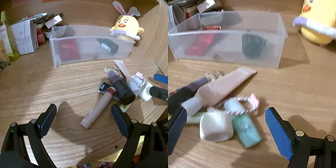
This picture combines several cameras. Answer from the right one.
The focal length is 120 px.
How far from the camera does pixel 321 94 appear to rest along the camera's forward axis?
0.194 meters

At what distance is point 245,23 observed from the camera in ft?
1.048

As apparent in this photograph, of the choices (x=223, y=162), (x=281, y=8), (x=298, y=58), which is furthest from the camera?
(x=281, y=8)

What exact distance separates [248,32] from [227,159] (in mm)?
189

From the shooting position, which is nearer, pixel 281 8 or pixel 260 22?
pixel 260 22

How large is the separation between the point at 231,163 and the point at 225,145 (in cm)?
2.6

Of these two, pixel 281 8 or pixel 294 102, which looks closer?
pixel 294 102

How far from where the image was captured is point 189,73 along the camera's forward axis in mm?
222

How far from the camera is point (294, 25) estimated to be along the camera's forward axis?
325mm

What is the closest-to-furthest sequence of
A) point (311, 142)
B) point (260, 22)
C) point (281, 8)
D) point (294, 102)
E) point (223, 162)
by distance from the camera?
point (311, 142) → point (223, 162) → point (294, 102) → point (260, 22) → point (281, 8)

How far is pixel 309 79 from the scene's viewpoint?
0.220 m

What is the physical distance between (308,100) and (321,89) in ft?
0.148

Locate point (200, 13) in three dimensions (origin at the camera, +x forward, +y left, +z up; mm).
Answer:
(305, 155, 226)

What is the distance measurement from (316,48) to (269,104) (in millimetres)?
248

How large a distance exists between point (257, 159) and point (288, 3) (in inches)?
18.11

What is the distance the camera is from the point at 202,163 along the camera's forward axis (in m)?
0.113

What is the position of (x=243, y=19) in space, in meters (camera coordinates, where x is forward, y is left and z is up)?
(0.309, 0.016, 0.186)

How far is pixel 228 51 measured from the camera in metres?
0.224

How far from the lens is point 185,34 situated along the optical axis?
0.200m

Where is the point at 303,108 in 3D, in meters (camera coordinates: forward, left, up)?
(0.176, -0.084, -0.038)

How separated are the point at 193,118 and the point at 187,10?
0.384 meters

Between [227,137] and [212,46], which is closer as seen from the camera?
[227,137]

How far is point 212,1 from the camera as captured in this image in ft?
1.058
